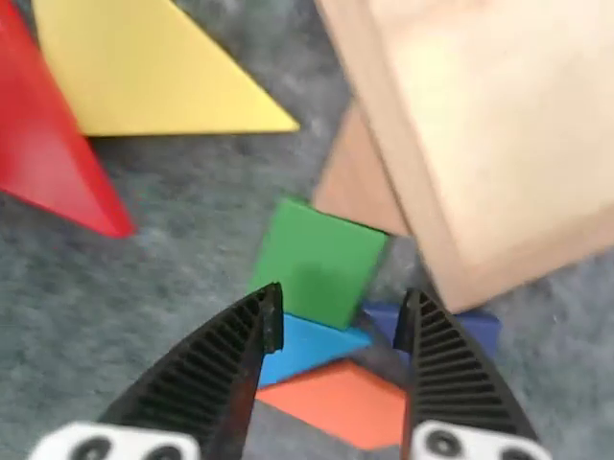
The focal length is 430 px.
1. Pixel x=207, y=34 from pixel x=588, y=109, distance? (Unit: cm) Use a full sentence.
Between pixel x=207, y=34 and pixel x=588, y=109, the distance is 12.4 cm.
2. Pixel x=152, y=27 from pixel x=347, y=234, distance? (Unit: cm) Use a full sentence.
Between pixel x=152, y=27 and pixel x=347, y=234, the distance is 8.3 cm.
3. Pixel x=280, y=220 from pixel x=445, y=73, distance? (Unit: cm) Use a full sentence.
Between pixel x=280, y=220 and pixel x=445, y=73, the distance is 6.9 cm.
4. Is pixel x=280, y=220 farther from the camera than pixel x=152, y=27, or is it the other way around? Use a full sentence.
Looking at pixel x=280, y=220 and pixel x=152, y=27, the one further back is pixel x=280, y=220.
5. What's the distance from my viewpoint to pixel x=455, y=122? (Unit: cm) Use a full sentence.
The camera is separated from pixel x=455, y=122 by 14.1 cm.
